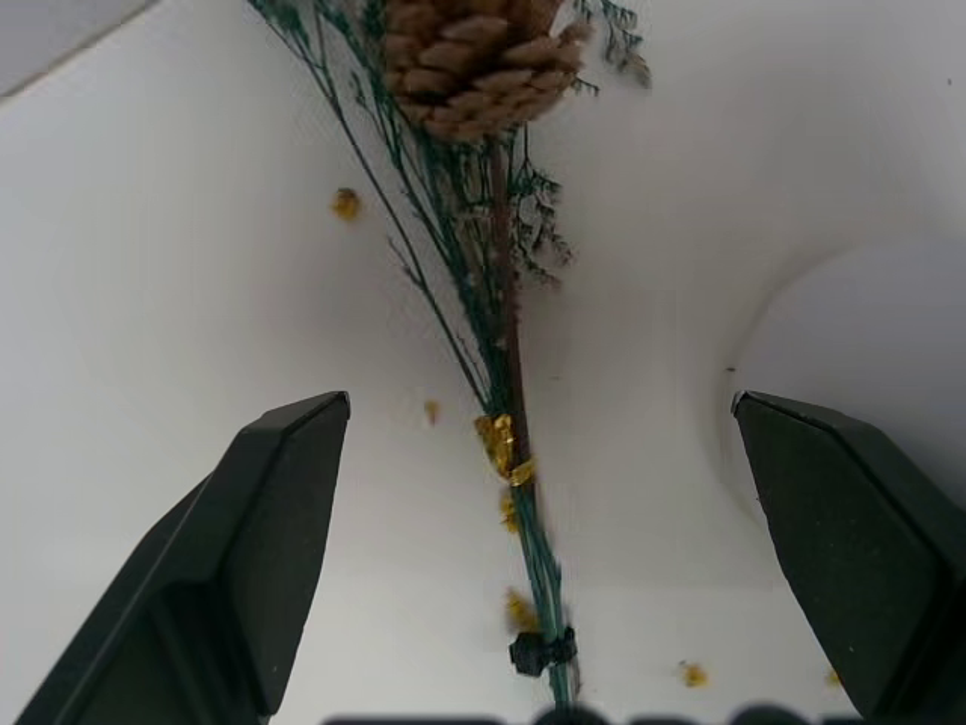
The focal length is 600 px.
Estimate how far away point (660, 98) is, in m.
0.14
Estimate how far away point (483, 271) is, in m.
0.14
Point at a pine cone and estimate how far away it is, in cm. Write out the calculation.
Position in the image: (474, 67)
Opposite edges: (387, 70), (577, 70)
Size in the image = 577 - 387 = 190 px
True size: about 3.5 cm
Distance from the camera = focal length * true size / size in the image = 600 * 3.5 / 190 = 11.1 cm
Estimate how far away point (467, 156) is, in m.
0.14
